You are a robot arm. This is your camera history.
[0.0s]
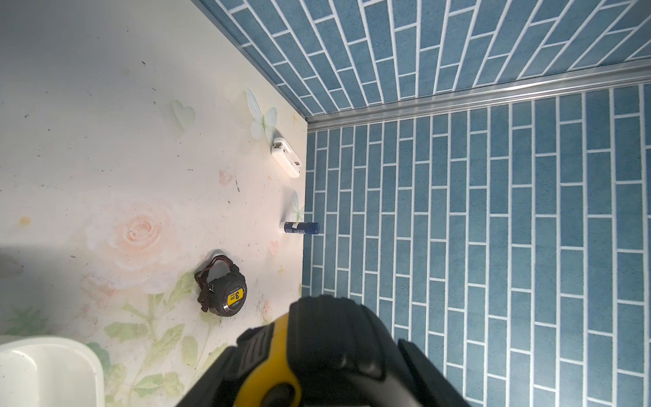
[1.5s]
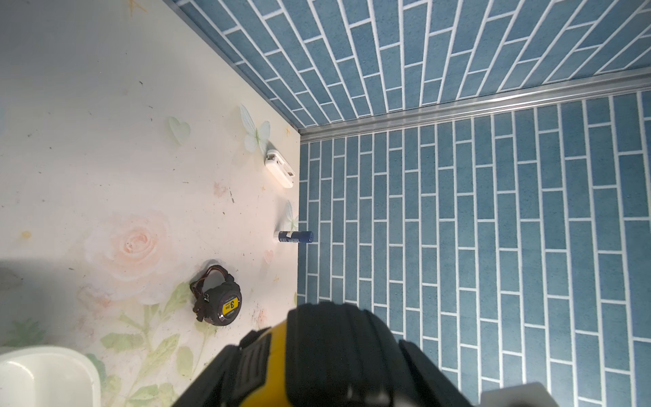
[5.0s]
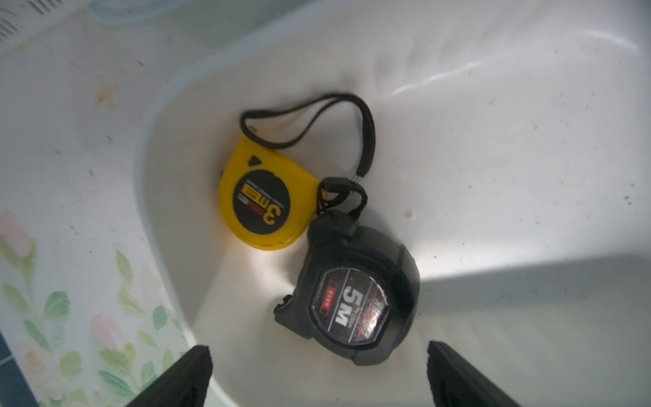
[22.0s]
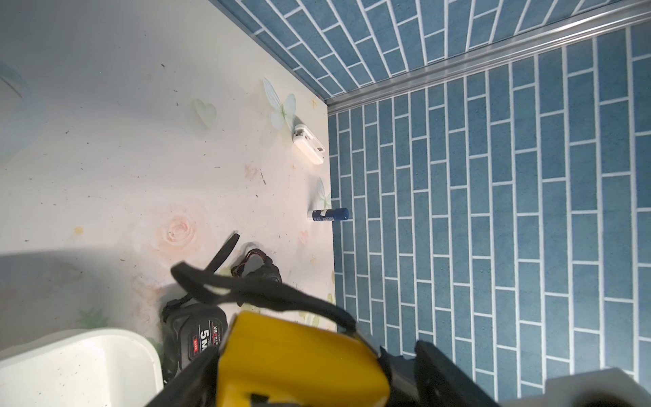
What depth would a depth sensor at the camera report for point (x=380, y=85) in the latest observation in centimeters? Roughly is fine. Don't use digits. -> Sixty centimetres
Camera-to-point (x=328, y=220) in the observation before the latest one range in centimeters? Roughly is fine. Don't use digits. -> Twelve centimetres
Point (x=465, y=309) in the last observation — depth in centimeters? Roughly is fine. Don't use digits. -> Fifty-four centimetres
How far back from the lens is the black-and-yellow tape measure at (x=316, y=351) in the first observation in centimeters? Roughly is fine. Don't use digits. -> Seven centimetres
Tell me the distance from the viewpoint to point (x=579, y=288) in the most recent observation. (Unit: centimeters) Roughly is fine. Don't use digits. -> Forty-five centimetres
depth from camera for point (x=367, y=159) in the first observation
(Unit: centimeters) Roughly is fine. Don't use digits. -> Sixty-four centimetres
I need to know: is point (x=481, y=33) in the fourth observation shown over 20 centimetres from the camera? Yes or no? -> Yes
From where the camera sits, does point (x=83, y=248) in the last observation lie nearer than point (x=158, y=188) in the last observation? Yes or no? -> Yes
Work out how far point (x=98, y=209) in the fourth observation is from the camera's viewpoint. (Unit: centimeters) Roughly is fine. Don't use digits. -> Twenty-one centimetres
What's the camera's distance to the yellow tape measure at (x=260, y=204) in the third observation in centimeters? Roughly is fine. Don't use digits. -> Thirteen centimetres
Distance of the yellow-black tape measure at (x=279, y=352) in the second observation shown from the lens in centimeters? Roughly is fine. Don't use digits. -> Seven centimetres
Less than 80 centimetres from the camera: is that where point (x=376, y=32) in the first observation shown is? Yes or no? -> Yes
